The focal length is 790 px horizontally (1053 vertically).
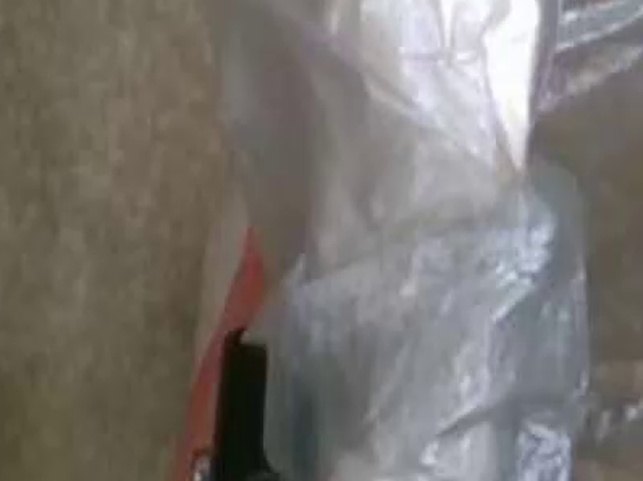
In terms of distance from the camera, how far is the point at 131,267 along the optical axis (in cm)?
35.2

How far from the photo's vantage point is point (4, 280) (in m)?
0.333

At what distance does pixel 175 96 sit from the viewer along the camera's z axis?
378 millimetres

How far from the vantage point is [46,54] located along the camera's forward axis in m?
0.366

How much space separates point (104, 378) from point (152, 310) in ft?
0.104

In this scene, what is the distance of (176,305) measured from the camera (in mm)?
356

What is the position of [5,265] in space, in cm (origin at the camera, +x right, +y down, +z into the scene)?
(-13.8, 0.8, 33.5)

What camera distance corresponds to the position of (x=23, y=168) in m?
0.348

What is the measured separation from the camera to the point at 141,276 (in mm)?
352

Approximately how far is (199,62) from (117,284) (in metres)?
0.094

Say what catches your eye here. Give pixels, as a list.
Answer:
- garbage bag (441,197)

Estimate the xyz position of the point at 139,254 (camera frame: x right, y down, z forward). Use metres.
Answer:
(-0.083, 0.005, 0.355)

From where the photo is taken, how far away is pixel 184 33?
38.8 centimetres
